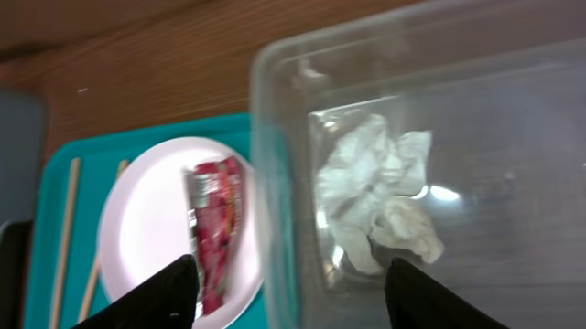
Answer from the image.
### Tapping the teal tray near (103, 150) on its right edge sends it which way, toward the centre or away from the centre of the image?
Away from the centre

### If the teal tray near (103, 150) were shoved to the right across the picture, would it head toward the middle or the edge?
The middle

